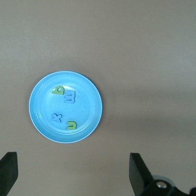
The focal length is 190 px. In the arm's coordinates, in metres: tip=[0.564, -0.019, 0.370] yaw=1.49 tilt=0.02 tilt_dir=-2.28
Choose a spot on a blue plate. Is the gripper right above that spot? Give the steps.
Blue plate: at (37, 106)
Spot straight below the gripper: (84, 104)
Error right in the picture ≈ -0.131 m
Error up in the picture ≈ -0.004 m
Picture right, in the arm's axes = (cos(yaw), sin(yaw)) = (cos(1.49), sin(1.49)) = (0.081, 0.997)
Picture up, in the arm's axes = (-sin(yaw), cos(yaw)) = (-0.997, 0.081)
Move = error right · picture right + error up · picture up = -0.131 · (0.081, 0.997) + (-0.004) · (-0.997, 0.081) = (-0.007, -0.131) m
Goal = tip + move = (0.564, -0.019) + (-0.007, -0.131) = (0.557, -0.150) m
Distance to move = √((-0.007)² + (-0.131)²) = 0.131 m
Lined up (within 0.02 m)? 0.131 ≥ 0.02, so no
